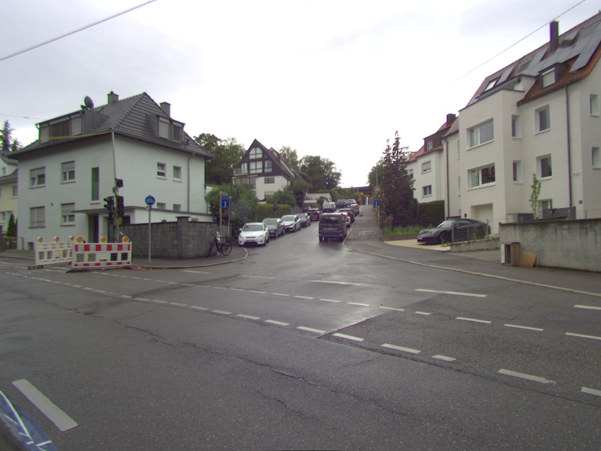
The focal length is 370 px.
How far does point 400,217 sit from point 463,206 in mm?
4848

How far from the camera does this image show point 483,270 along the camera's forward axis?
11.1m

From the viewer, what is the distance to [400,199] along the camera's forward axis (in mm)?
30849

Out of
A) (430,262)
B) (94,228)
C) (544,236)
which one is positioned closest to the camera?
(544,236)

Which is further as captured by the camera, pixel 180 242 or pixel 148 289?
pixel 180 242

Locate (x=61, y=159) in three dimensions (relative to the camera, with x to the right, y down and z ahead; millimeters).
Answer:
(-17440, -4677, 27818)

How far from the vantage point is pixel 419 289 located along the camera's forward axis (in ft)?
28.3

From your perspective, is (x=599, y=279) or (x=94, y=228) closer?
(x=599, y=279)

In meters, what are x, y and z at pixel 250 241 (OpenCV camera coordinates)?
(-3.21, 1.02, 24.27)

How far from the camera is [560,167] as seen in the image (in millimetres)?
22153

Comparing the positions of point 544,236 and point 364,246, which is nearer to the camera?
point 544,236

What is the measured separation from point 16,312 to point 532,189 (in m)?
26.8

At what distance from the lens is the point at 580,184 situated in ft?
68.6

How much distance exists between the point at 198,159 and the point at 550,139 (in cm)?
2521

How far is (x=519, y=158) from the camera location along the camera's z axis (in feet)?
81.2

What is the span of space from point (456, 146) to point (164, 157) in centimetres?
2359

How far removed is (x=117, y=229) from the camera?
17788 mm

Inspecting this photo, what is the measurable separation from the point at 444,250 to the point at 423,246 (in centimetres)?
346

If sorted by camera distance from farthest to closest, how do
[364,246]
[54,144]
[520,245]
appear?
[54,144] → [364,246] → [520,245]

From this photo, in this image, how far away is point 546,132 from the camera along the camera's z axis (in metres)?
23.0

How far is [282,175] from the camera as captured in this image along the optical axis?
68.6 m

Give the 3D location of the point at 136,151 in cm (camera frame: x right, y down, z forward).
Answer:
(-1127, -493, 2609)

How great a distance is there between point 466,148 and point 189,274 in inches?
919
